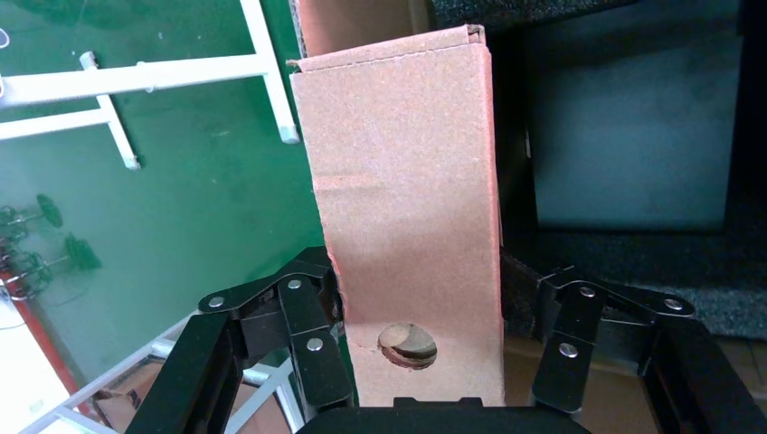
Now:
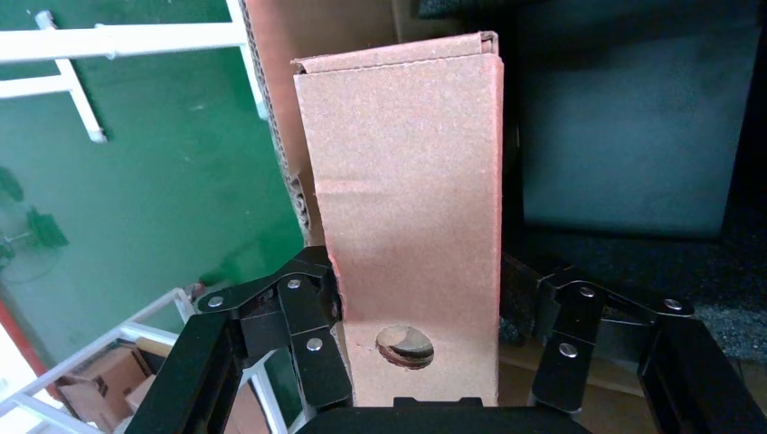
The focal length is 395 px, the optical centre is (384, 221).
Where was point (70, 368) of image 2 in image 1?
[106, 382]
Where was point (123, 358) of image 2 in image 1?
[155, 373]
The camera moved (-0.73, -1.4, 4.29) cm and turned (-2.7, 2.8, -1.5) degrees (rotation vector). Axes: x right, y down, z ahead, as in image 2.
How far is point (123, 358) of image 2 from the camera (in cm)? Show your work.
Match in image 1: (155, 373)
Lens distortion: small
Without the rotation = (155, 373) rotated by (2.7, -2.8, 1.5) degrees = (129, 350)
Shift in y = 350 - 358 = -8 px, too small to triangulate
Depth ≈ 138.7 cm
